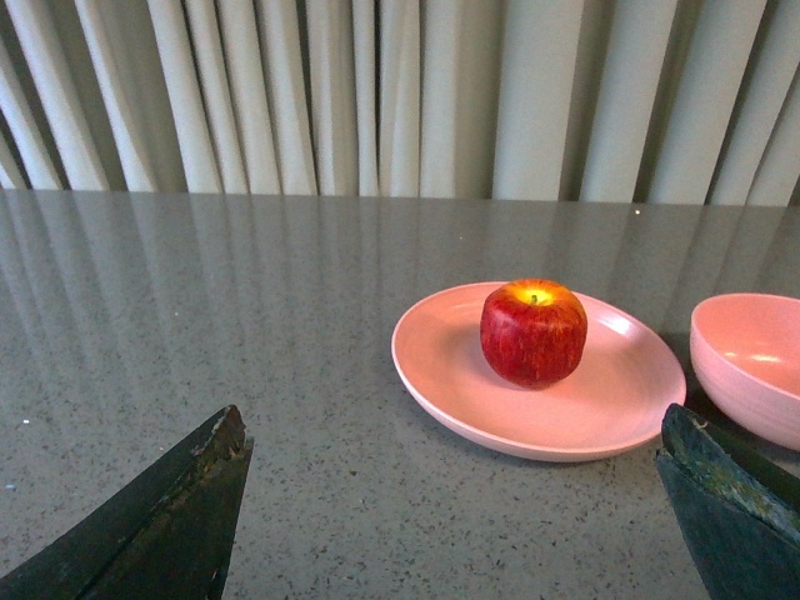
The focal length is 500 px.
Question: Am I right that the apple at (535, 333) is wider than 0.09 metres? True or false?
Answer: False

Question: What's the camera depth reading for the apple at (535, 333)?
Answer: 0.310 metres

